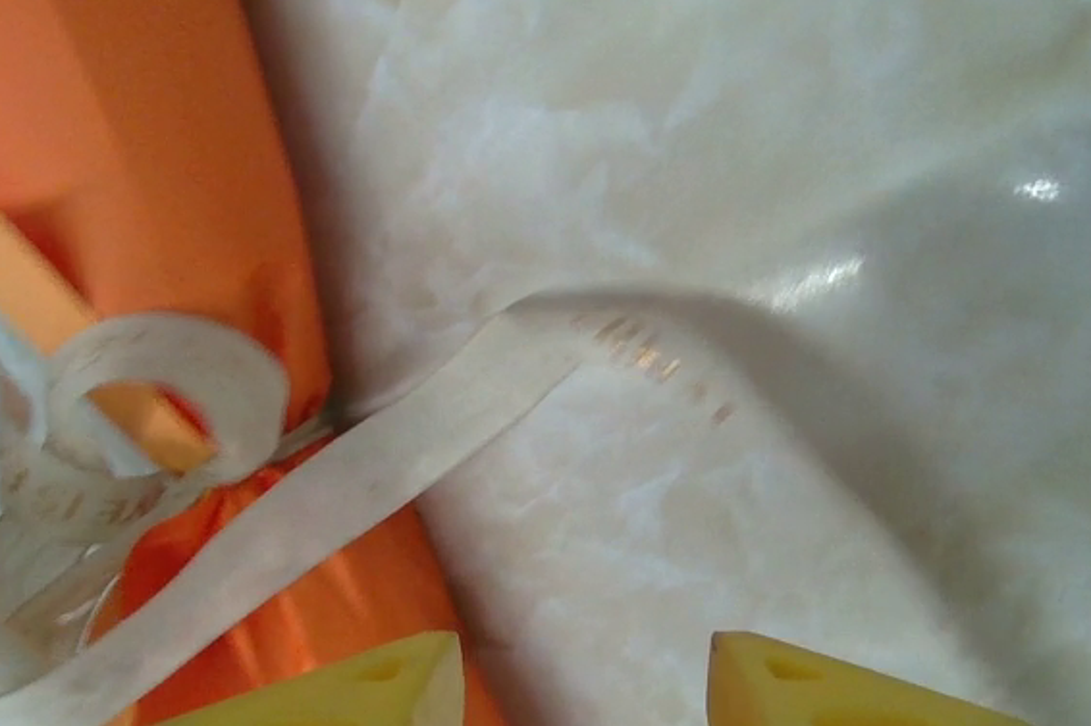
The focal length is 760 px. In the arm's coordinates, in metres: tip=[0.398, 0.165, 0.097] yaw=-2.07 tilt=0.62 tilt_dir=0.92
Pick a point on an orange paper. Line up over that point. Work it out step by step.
Orange paper: at (139, 145)
Going straight down, the gripper lands at: (817, 435)
Error right in the picture ≈ -0.141 m
Error up in the picture ≈ 0.058 m
Picture right, in the arm's axes = (cos(yaw), sin(yaw)) = (cos(-2.07), sin(-2.07)) = (-0.479, -0.878)
Picture up, in the arm's axes = (-sin(yaw), cos(yaw)) = (0.878, -0.479)
Move = error right · picture right + error up · picture up = -0.141 · (-0.479, -0.878) + 0.058 · (0.878, -0.479) = (0.118, 0.096) m
New position = tip + move = (0.398, 0.165) + (0.118, 0.096) = (0.516, 0.261) m
Length of the move = √(0.118² + 0.096²) = 0.152 m
Lined up already (within 0.02 m)? 0.152 ≥ 0.02, so no
